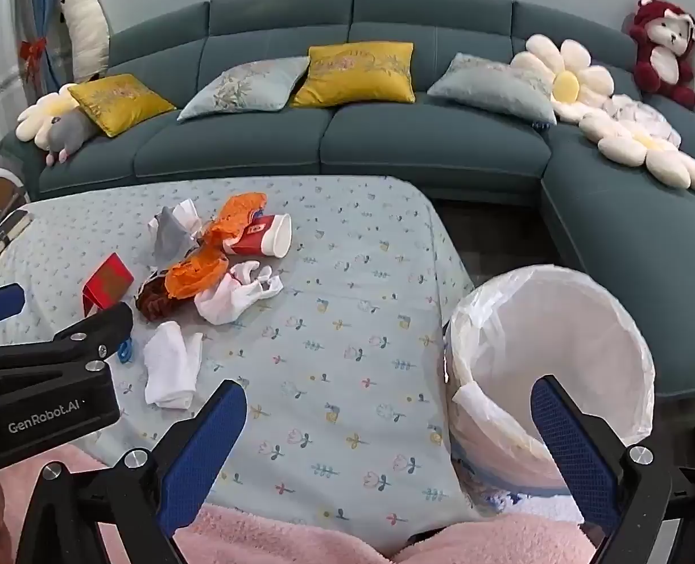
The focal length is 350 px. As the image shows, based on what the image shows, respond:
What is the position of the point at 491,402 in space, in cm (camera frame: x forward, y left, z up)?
(27.3, -12.1, -10.5)

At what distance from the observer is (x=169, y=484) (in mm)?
66

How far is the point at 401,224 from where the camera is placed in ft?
1.72

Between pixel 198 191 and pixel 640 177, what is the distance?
1.11 m

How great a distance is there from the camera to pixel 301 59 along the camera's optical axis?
1.22 metres

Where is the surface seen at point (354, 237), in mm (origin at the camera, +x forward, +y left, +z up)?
(504, -9, 63)

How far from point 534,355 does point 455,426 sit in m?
0.23

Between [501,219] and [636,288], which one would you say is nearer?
[636,288]

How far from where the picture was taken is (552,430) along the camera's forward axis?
3.50 inches

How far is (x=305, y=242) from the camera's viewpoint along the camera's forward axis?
50.1cm

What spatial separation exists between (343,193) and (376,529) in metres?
0.51

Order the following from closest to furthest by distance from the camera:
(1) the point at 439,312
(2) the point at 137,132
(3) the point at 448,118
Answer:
1. (1) the point at 439,312
2. (3) the point at 448,118
3. (2) the point at 137,132

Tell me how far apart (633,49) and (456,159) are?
4.369ft

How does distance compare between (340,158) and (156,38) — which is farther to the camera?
(156,38)

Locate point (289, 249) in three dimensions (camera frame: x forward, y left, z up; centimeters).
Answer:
(49.4, 8.3, 4.6)

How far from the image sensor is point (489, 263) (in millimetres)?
1102

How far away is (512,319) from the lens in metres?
0.43

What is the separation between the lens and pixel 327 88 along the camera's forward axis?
108.3 cm

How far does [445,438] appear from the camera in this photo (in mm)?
288

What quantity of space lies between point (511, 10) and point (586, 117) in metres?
0.70

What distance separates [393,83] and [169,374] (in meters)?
1.09

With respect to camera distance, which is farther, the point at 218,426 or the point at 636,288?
the point at 636,288

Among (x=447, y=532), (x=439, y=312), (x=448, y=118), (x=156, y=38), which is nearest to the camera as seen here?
(x=447, y=532)
